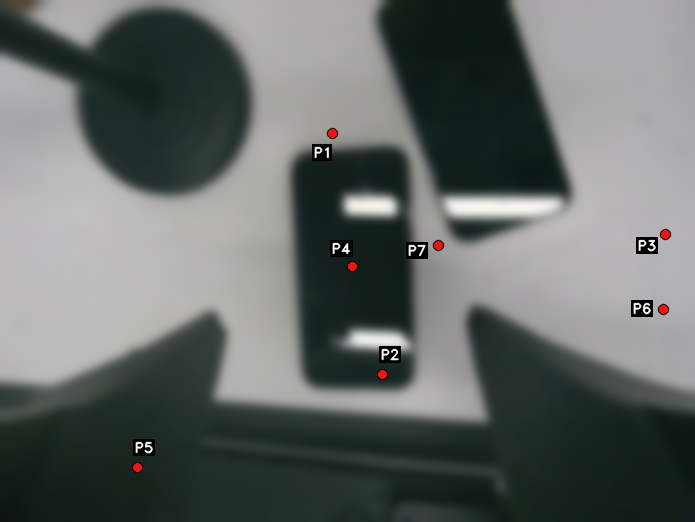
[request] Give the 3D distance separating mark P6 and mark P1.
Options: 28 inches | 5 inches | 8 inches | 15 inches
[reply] 8 inches
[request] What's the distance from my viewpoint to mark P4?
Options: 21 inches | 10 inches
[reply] 10 inches
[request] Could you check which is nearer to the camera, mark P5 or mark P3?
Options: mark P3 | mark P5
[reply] mark P5
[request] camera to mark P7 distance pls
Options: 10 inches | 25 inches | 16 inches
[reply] 10 inches
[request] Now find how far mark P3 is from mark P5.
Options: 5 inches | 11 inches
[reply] 11 inches
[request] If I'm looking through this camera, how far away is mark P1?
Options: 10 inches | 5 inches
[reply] 10 inches
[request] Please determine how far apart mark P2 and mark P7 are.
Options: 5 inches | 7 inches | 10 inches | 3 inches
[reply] 3 inches
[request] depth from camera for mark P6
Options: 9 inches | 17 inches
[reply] 9 inches
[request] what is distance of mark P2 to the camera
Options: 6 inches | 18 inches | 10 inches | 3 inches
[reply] 10 inches
